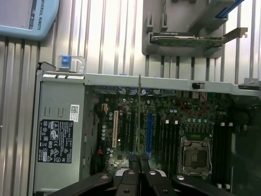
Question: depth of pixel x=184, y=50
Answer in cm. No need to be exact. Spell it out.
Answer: Forty-one centimetres

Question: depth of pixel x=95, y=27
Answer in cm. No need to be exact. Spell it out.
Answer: Forty-one centimetres

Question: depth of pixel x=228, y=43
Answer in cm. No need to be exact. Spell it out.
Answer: Forty-two centimetres

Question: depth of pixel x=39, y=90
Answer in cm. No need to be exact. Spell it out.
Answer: Twenty-four centimetres

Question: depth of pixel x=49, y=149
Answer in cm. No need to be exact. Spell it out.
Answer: Twenty-four centimetres

